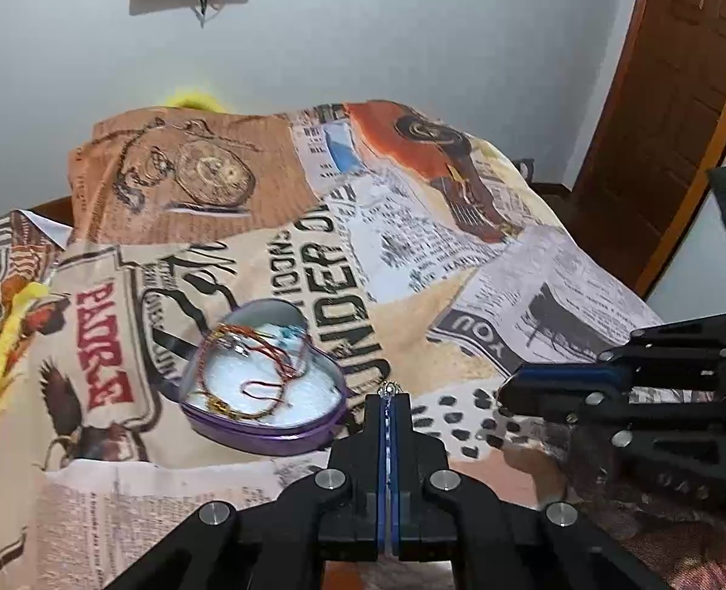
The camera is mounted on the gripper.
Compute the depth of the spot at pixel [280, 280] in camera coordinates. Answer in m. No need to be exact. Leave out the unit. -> 0.31
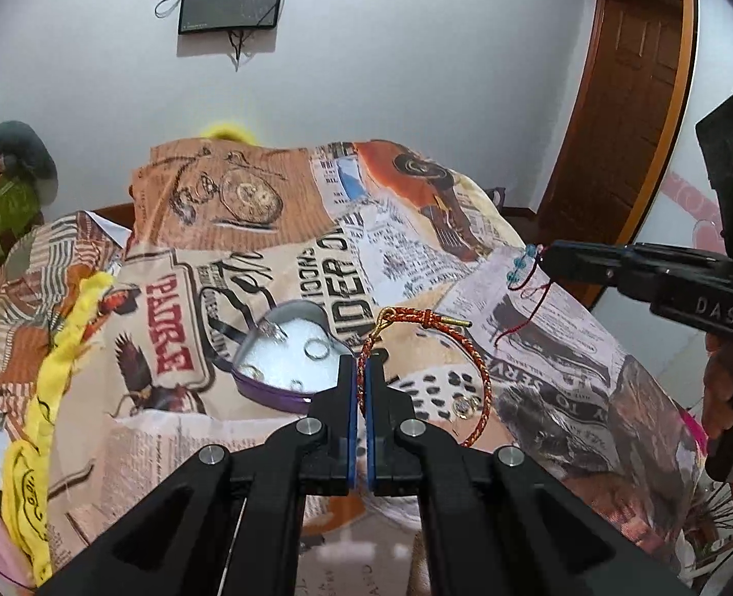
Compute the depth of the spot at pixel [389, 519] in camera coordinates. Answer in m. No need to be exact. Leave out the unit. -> 0.15
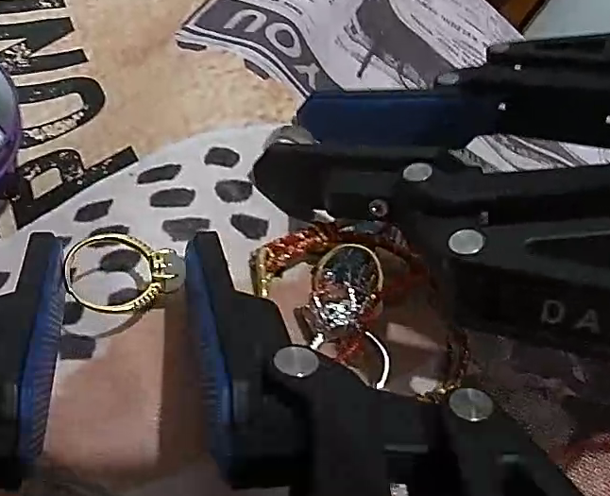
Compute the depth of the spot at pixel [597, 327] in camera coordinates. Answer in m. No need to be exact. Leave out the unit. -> 0.10
